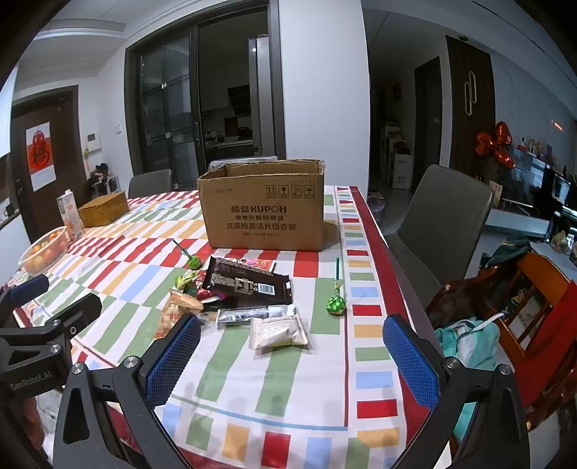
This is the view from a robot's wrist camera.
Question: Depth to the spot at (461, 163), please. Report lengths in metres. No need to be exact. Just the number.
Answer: 1.81

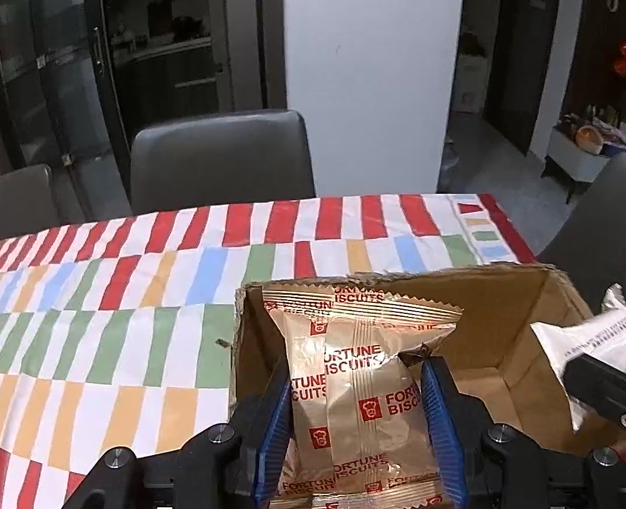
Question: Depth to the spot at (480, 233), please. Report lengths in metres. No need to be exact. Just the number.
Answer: 0.50

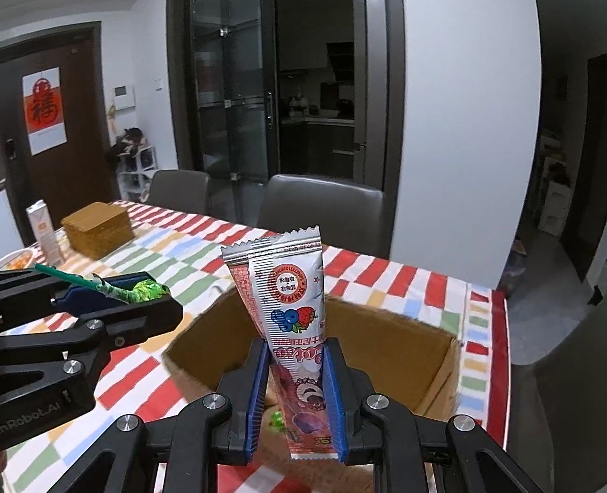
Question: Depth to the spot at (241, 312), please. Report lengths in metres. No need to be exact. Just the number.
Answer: 0.32

